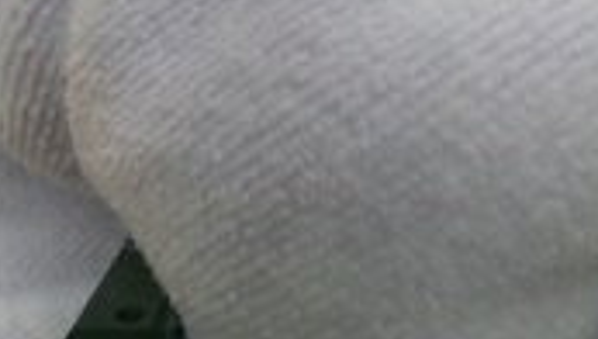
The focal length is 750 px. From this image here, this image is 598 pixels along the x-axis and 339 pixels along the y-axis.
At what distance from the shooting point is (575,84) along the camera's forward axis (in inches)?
2.53

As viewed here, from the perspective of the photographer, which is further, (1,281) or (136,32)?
(1,281)

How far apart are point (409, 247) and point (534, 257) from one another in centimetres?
1.2

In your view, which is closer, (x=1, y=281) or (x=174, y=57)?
(x=174, y=57)

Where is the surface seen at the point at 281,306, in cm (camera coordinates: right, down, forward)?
(-0.2, 1.3, 7.2)

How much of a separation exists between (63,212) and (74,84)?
0.081 ft

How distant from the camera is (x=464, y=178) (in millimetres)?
65

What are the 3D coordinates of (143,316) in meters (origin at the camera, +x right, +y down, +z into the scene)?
(-0.016, 0.015, 0.076)

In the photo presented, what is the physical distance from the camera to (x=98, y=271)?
0.313ft

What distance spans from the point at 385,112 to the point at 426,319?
0.02 m

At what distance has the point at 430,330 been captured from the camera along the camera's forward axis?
2.77 inches

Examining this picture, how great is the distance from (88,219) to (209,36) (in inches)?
1.43

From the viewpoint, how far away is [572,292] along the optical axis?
7.2 centimetres

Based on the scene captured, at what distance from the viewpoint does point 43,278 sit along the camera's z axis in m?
0.10

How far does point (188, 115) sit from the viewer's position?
7.0 cm

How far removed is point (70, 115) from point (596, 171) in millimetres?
53

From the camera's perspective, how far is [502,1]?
2.61 inches

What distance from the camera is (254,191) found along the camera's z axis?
0.07 metres

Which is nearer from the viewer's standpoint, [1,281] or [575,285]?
[575,285]

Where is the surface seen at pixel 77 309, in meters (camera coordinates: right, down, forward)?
(-0.028, 0.018, 0.095)
